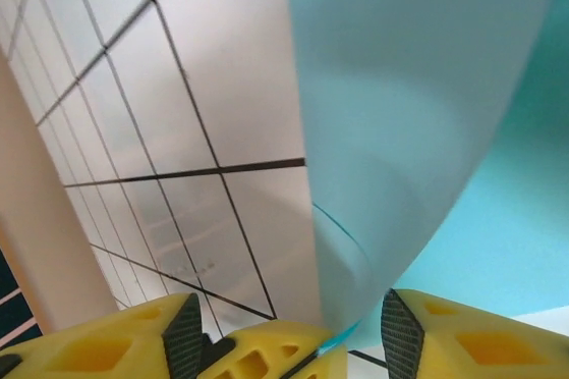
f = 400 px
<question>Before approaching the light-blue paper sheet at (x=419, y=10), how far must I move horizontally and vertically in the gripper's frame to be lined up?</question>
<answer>right 0.036 m, up 0.061 m</answer>
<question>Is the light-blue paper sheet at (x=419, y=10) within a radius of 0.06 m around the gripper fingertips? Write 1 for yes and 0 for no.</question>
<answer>0</answer>
